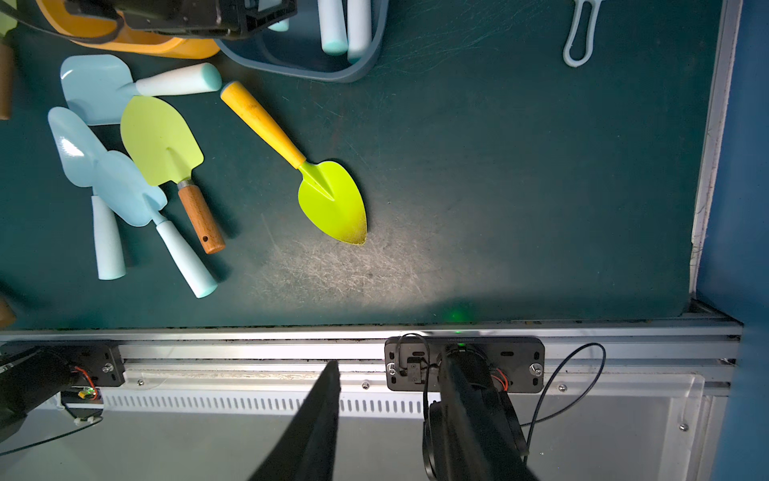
(1) If this image is rotated 90 degrees counterclockwise, would the brown-handled green shovel at pixel (x=163, y=141) end up below or above the gripper?
Solution: below
(2) A tool is carried from the orange-handled green shovel at pixel (x=332, y=205) straight over to the brown-handled green shovel at pixel (x=163, y=141). Does it head left or right in the picture?
Solution: left
